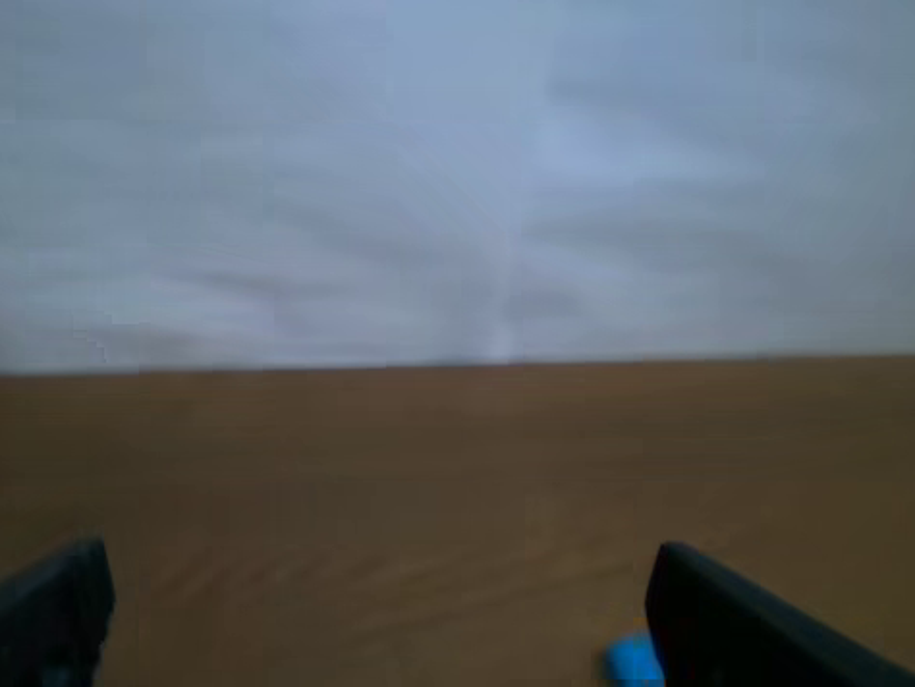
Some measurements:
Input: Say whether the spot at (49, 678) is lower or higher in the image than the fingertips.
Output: lower
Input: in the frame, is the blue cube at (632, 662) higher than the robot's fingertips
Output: no
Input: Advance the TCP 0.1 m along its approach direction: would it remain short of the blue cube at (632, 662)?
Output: yes
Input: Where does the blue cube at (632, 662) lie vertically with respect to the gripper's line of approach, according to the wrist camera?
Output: down: 0.283 m
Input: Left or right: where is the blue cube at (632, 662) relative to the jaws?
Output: right
